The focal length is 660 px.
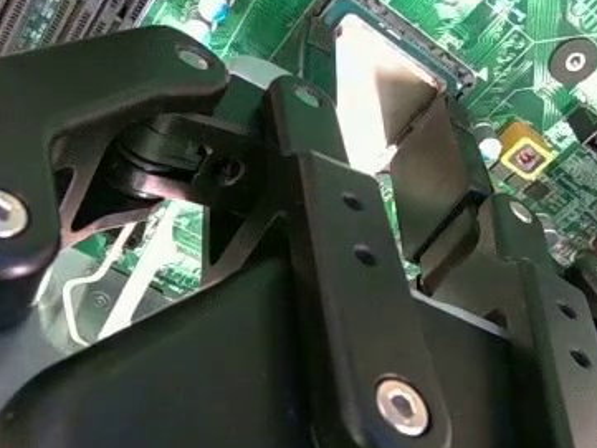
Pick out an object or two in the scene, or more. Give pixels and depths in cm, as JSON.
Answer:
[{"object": "cpu", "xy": [382, 91], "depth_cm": 15.3}]

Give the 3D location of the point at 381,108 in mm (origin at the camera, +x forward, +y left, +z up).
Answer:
(156, -20, 28)

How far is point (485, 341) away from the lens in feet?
0.31

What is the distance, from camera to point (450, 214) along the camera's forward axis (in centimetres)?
13.5

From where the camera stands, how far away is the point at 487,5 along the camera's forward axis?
0.14 m

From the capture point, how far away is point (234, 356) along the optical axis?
0.07 meters

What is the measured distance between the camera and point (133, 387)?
0.06 m

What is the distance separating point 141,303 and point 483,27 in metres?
0.12

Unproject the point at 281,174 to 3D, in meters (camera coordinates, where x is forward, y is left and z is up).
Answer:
(0.099, 0.002, 0.008)

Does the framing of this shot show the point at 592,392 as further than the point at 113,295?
No

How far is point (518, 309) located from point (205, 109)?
2.36 inches

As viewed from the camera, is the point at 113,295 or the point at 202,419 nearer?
the point at 202,419

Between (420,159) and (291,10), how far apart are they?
0.146 ft

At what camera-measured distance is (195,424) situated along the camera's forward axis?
63mm

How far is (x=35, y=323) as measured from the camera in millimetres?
75

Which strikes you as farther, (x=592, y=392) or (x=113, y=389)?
(x=592, y=392)

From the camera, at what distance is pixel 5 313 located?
71mm

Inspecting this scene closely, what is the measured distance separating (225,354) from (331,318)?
0.040 ft
